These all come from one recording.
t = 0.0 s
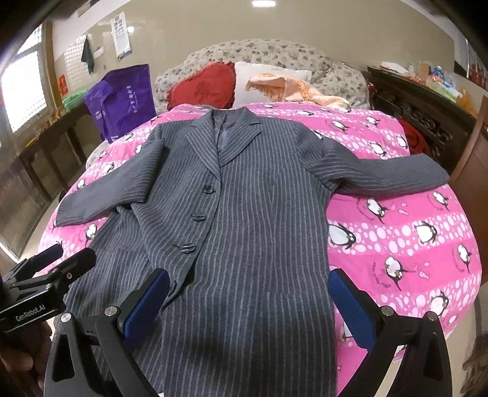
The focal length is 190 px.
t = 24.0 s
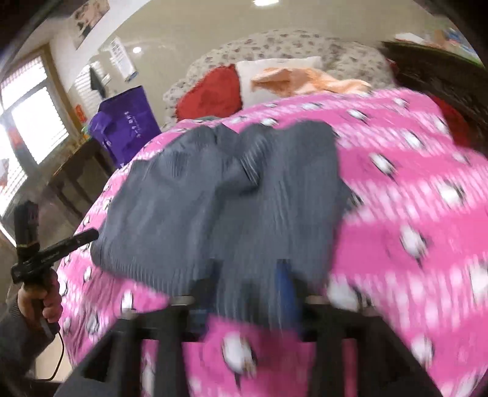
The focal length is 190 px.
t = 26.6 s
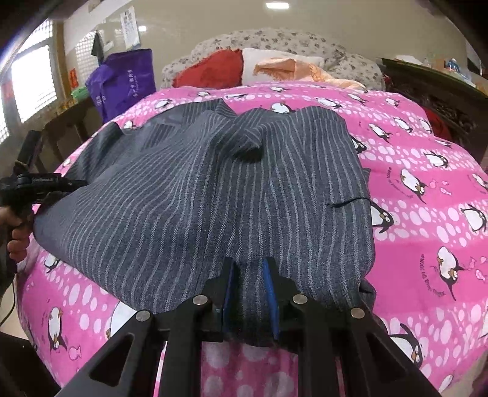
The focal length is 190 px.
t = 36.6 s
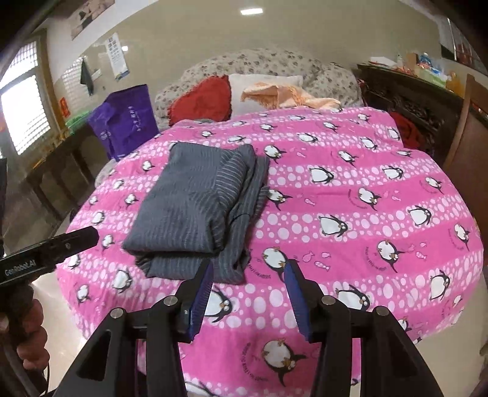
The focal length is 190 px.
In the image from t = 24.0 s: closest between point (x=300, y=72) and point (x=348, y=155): point (x=348, y=155)
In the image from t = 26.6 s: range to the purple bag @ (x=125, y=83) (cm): 51.8
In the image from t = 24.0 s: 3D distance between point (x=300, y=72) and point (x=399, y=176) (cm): 55.7
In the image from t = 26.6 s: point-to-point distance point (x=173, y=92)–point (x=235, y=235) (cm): 50.1
